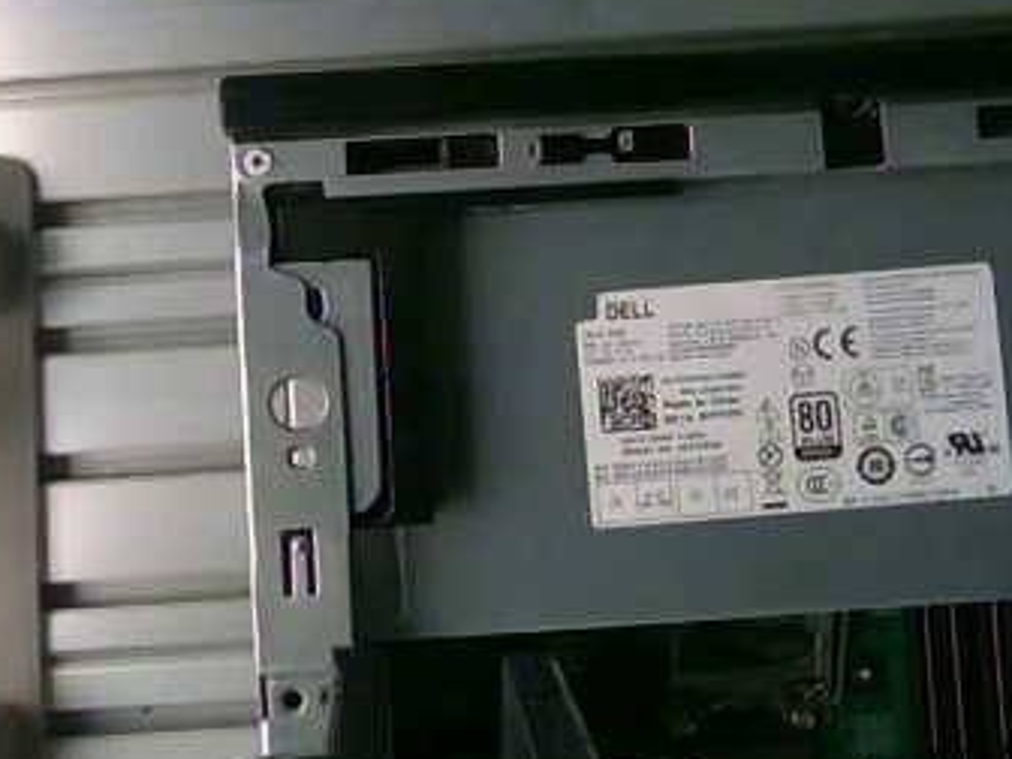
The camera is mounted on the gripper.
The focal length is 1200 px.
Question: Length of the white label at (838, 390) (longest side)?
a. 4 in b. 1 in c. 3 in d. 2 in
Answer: c

